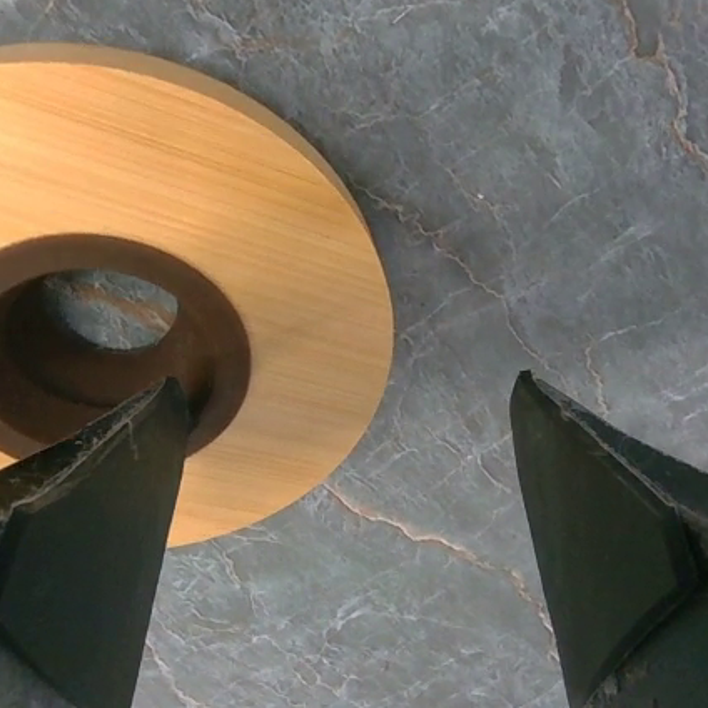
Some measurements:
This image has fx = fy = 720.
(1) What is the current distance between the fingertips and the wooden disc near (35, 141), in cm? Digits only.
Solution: 7.4
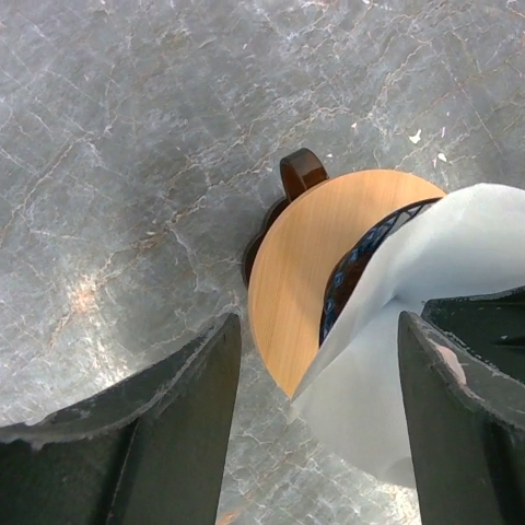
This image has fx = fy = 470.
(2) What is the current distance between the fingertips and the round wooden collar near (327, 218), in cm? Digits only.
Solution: 7.1
